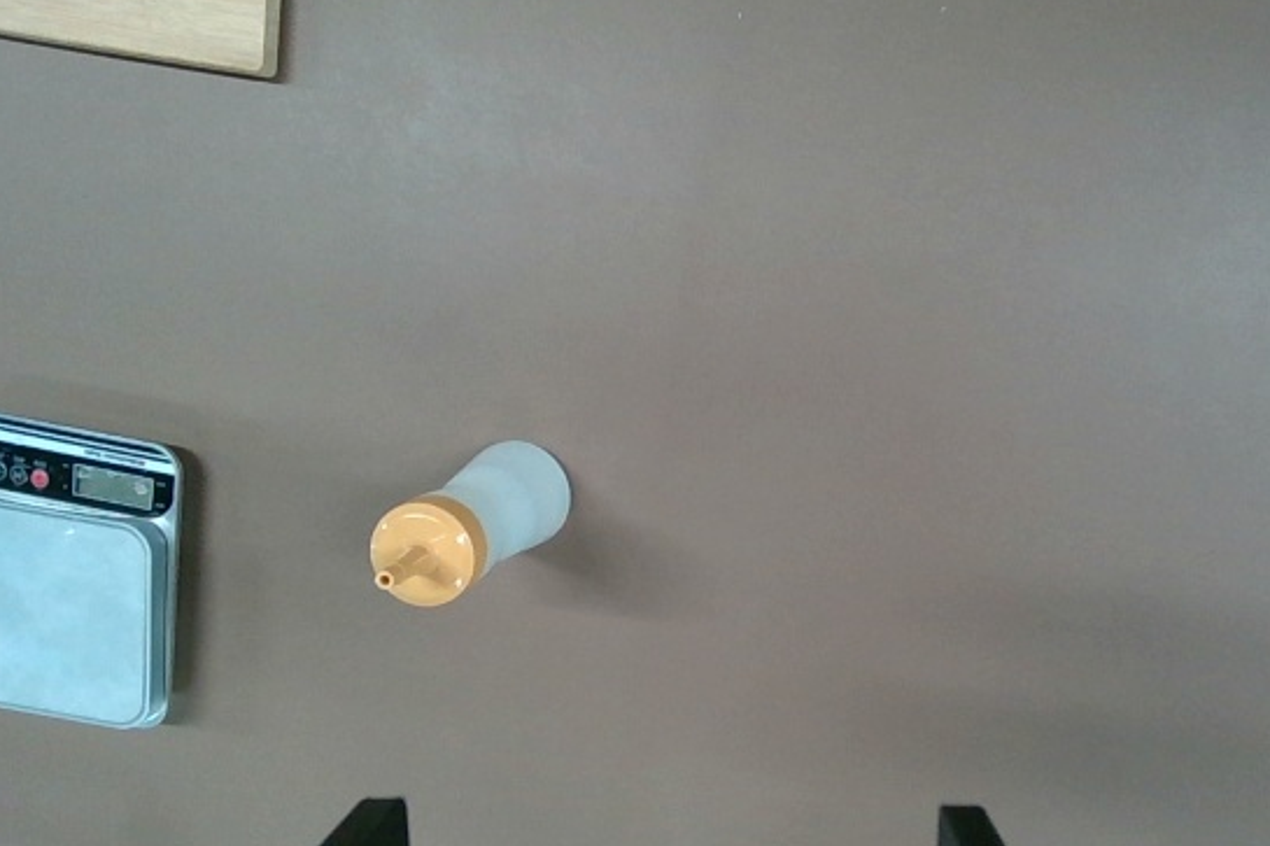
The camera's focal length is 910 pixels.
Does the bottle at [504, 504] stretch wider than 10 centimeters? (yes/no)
no
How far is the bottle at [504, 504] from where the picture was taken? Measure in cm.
49
